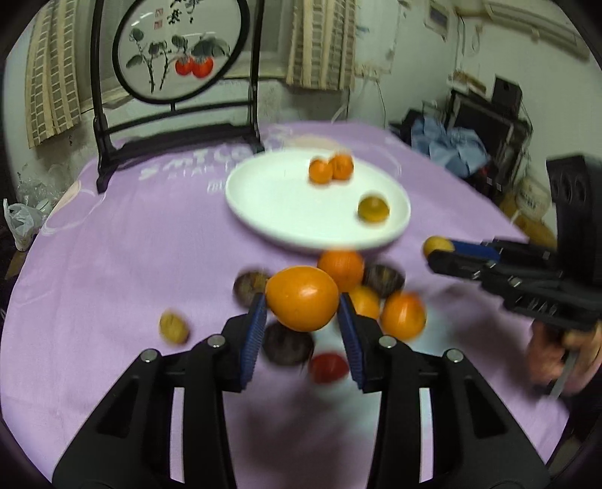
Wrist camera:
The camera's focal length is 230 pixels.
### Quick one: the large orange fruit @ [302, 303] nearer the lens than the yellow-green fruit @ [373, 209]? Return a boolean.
true

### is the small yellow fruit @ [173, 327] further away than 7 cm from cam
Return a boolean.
true

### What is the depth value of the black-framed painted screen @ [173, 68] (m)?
about 0.299 m

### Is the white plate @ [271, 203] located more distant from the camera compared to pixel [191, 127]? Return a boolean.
false

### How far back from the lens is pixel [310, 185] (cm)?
about 35.9 cm

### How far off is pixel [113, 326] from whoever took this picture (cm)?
about 15.1 cm

